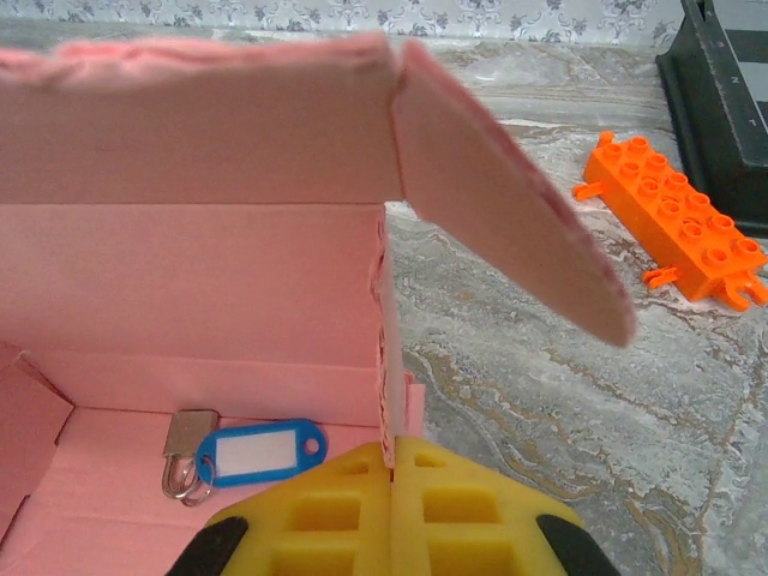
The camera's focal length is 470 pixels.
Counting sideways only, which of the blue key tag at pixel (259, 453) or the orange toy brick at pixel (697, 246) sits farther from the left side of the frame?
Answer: the orange toy brick
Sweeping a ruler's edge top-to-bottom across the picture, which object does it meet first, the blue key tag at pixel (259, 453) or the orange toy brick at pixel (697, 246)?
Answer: the orange toy brick
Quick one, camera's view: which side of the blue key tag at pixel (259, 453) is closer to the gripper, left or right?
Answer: right
